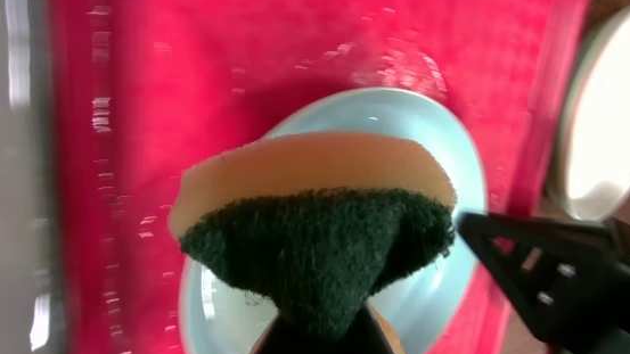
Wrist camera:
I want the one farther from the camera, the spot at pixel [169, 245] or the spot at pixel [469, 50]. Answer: the spot at pixel [469, 50]
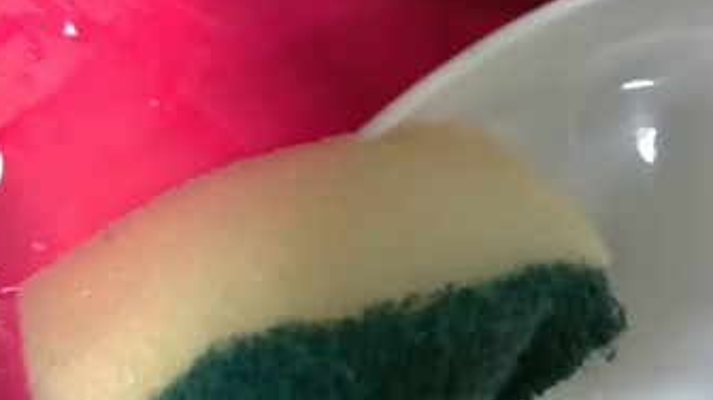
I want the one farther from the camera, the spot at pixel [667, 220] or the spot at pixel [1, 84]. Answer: the spot at pixel [667, 220]
